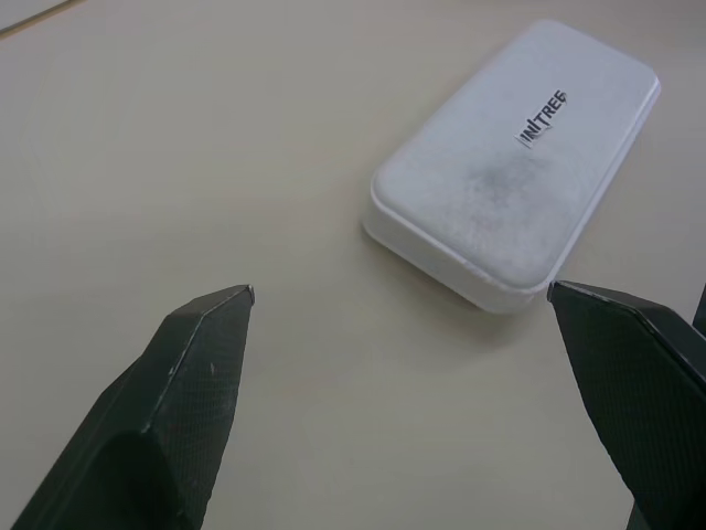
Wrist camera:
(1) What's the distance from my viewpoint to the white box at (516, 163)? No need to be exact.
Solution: 7in
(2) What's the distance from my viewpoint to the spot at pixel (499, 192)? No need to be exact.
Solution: 6in
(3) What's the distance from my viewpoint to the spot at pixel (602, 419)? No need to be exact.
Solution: 3in
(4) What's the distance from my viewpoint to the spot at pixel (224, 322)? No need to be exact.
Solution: 3in
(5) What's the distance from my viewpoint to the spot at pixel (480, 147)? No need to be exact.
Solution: 7in
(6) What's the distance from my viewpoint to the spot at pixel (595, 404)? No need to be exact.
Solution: 3in
